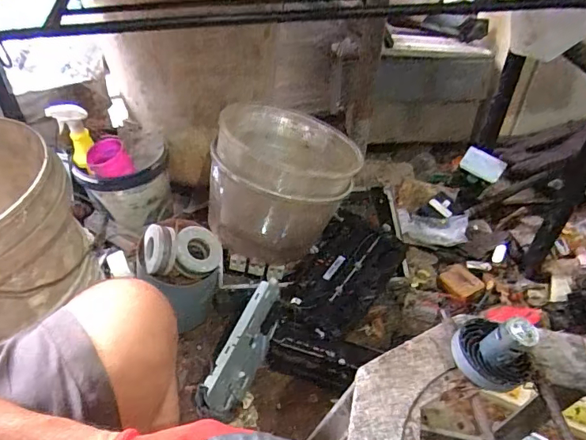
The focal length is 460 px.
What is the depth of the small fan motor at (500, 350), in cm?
50.6
